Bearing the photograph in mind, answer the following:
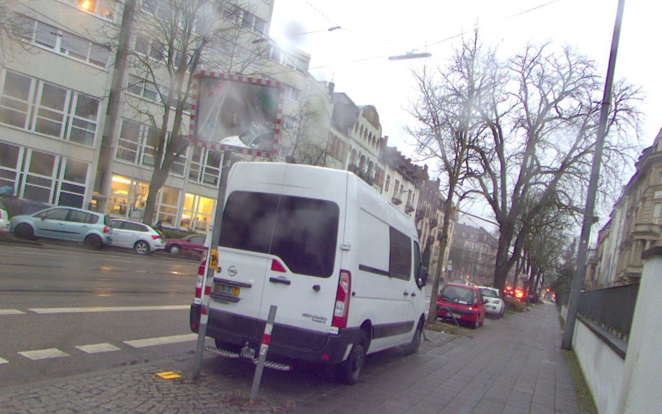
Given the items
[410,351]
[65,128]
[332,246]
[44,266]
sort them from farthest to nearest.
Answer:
[65,128] → [44,266] → [410,351] → [332,246]

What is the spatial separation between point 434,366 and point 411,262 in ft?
5.81

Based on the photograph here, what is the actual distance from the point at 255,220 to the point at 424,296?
506 centimetres

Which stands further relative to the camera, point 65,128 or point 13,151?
point 13,151

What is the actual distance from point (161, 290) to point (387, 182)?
223 ft

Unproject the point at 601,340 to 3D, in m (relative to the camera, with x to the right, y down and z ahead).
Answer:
(4.28, 2.04, 7.97)

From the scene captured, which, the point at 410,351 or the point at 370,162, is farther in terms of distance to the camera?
the point at 370,162

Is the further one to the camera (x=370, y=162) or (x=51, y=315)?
(x=370, y=162)

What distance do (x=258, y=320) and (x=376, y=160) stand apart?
214 ft

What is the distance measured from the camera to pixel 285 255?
5681 mm

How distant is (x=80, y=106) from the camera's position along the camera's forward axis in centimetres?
3441

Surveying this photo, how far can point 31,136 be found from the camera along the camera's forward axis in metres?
28.7

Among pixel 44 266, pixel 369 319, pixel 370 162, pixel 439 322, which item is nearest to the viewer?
pixel 369 319

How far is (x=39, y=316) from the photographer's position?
692 cm

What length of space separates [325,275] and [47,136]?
2904 cm

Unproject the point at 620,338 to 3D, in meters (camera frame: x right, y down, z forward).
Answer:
(4.06, 1.78, 7.07)

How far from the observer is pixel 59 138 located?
2971 centimetres

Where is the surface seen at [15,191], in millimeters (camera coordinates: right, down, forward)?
(-17454, -811, 28220)

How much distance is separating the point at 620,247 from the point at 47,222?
6440 cm

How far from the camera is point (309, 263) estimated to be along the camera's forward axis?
5.66 meters

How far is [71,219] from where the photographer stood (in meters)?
20.9

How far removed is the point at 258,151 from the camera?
16.7 ft

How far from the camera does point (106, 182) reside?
115 feet
